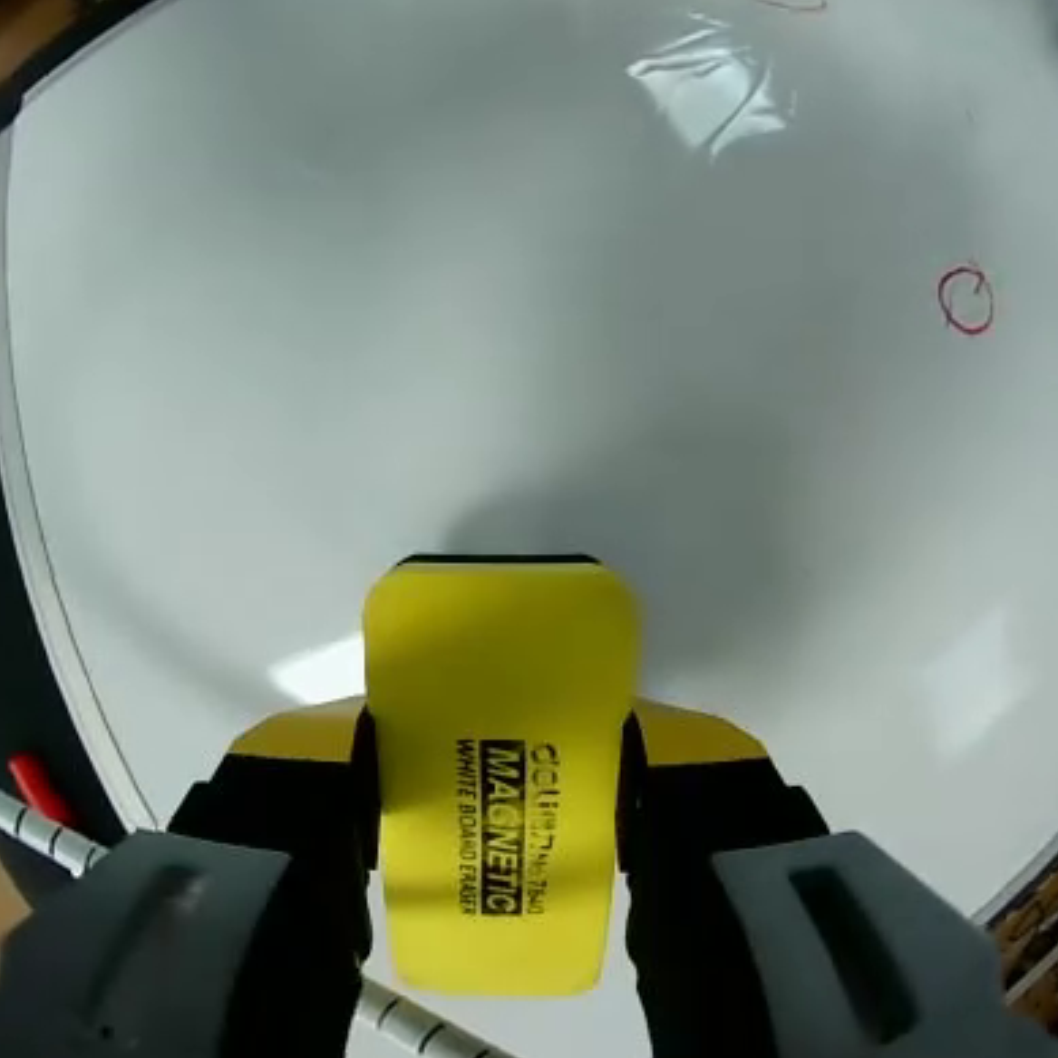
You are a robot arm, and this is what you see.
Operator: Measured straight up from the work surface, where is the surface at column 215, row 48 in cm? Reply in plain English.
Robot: Its height is 0.0 centimeters.
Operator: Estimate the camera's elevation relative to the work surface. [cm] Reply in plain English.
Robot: The camera is at 15.3 centimeters.
